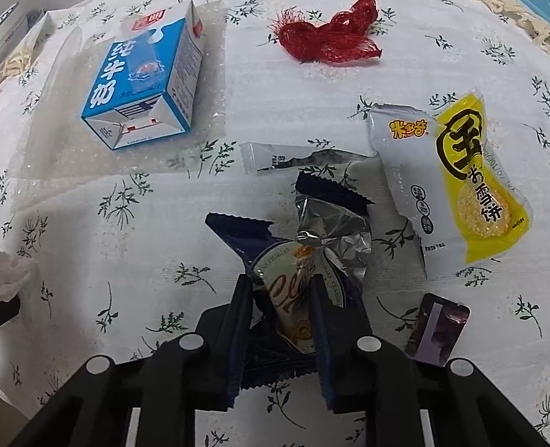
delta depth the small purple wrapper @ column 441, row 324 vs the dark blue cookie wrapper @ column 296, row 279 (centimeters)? Around 2.1 cm deeper.
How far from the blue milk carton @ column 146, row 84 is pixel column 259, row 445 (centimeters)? roughly 20.5 cm
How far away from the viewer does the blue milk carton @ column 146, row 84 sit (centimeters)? That's 15.2 cm.
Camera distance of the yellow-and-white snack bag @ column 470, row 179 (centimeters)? About 14.7 cm.
